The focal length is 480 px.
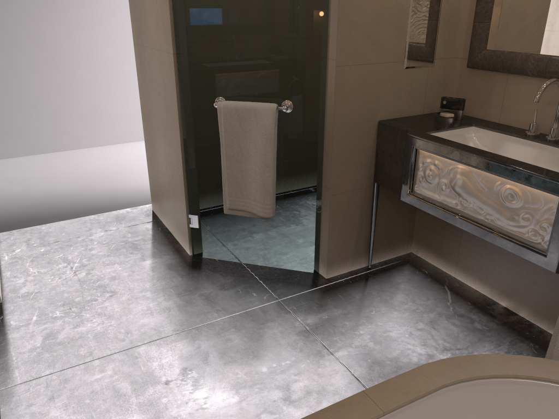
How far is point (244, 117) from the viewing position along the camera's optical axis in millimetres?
2396

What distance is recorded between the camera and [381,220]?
2.73 meters

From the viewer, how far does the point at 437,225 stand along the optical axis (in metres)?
2.73

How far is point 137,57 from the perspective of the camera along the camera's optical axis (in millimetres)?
3089

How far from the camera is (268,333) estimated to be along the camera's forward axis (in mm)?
2236

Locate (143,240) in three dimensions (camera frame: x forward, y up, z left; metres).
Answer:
(3.11, -0.20, 0.87)

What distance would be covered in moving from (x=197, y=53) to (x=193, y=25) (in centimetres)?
31

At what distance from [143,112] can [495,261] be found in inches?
91.9

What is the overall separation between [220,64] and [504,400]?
4.96 m

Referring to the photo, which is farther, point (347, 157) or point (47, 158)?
point (47, 158)

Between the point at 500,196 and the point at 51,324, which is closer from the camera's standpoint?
the point at 500,196

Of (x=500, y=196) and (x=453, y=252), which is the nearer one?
(x=500, y=196)

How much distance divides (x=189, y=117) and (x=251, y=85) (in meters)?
0.79

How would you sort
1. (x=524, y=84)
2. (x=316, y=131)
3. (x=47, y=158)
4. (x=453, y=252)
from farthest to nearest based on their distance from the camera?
(x=316, y=131) → (x=47, y=158) → (x=453, y=252) → (x=524, y=84)

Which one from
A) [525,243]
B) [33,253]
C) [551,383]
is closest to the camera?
[551,383]

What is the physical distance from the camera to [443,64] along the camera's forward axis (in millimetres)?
2556

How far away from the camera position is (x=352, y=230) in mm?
2649

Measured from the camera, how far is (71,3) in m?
4.55

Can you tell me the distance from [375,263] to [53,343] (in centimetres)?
173

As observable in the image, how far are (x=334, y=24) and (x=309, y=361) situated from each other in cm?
149

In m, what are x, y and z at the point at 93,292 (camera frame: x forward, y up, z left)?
(2.55, -0.44, 0.98)

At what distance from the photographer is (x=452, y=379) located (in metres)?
1.22

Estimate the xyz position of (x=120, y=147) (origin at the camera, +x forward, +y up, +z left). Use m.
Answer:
(5.09, 0.65, 1.67)
